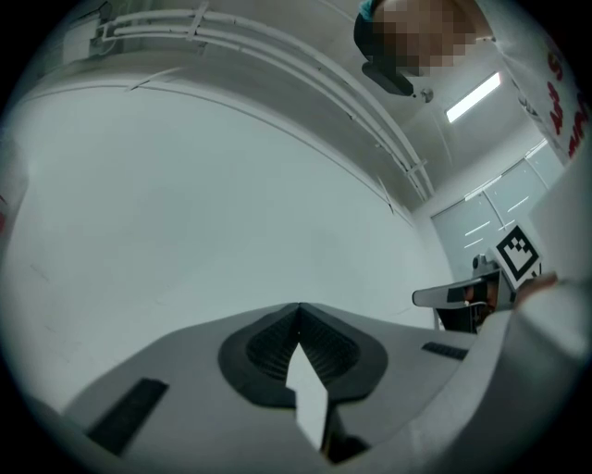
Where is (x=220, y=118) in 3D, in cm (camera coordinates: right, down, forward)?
(-35.6, -55.7, 49.4)

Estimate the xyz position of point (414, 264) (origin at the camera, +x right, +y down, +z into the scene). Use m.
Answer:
(1.134, 0.262, 1.090)

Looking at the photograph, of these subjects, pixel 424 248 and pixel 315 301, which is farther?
pixel 424 248

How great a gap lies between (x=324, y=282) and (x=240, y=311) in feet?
0.877

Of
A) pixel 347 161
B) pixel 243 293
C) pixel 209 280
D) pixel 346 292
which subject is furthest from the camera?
pixel 347 161

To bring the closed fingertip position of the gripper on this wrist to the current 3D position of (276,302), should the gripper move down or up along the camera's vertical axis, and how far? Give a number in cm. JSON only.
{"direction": "down", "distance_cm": 11.1}

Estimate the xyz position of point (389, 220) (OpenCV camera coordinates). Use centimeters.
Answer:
(82.7, -14.3, 109.8)

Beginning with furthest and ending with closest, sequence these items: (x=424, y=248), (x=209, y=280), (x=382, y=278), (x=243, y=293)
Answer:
(x=424, y=248) → (x=382, y=278) → (x=243, y=293) → (x=209, y=280)

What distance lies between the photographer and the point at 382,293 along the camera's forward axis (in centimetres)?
59.3

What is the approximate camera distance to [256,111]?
683 mm

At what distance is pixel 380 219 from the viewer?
37.83 inches

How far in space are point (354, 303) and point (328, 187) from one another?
56.6 centimetres

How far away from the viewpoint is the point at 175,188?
29.5 cm

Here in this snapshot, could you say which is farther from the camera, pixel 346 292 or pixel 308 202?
pixel 308 202

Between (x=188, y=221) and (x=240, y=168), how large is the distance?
26.6 cm

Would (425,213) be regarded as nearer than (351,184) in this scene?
No

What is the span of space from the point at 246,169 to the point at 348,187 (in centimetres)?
66.4

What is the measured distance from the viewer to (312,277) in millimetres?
420

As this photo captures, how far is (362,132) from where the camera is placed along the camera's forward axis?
164.3 cm

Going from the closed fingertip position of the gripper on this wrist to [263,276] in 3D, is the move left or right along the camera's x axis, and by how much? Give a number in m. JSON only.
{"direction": "left", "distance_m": 0.092}

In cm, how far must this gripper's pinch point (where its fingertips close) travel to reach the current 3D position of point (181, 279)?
28.2

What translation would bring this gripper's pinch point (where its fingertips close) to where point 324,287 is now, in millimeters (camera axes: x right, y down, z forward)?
(82, 109, 319)

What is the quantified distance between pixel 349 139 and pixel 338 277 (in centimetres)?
206.1

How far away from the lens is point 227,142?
18.00 inches

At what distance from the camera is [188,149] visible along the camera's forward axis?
0.354 metres

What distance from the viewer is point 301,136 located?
2.655ft

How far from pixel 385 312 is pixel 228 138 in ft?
3.414
